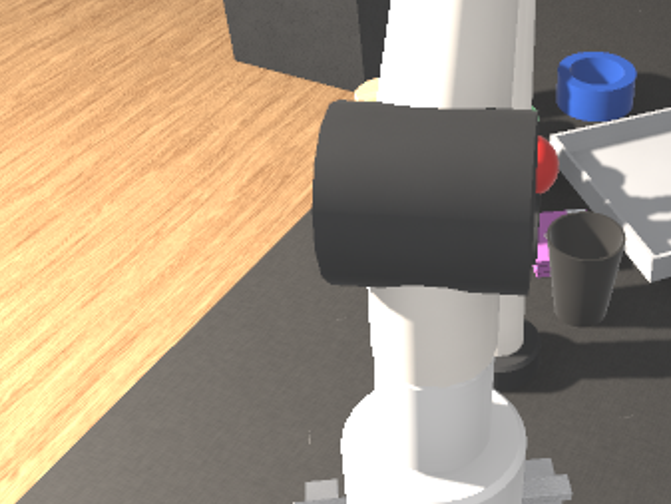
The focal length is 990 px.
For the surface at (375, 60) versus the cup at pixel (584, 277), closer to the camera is the cup at pixel (584, 277).
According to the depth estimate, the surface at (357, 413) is 0.441 m from the camera.
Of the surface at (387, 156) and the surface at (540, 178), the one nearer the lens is the surface at (387, 156).
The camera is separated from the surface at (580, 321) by 1.018 m.
